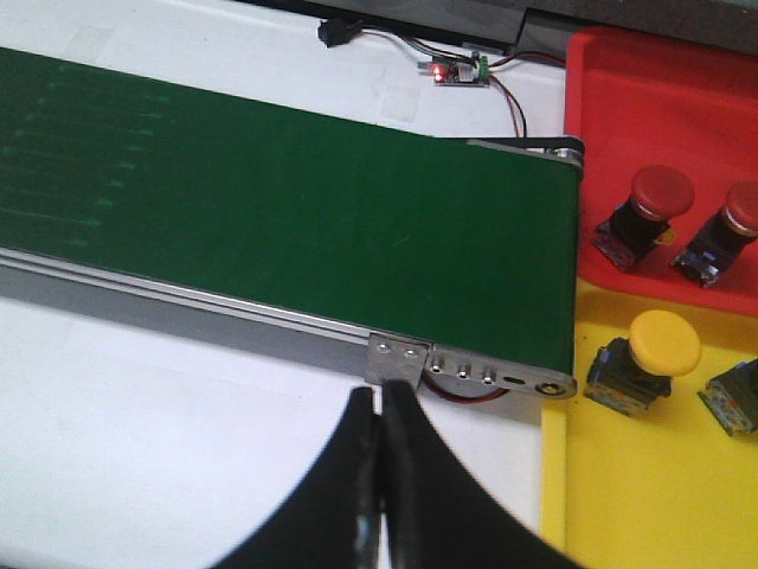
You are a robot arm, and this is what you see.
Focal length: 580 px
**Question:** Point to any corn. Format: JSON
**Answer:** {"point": null}

**Question:** State the distance between the gripper fingertips and the green belt at x=274, y=202. Measure in mm. Format: JSON
**Answer:** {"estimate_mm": 255}

**Question:** How long is a straight line from the fingertips to the yellow tray at x=640, y=475, in mm? Format: JSON
**Answer:** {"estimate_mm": 294}

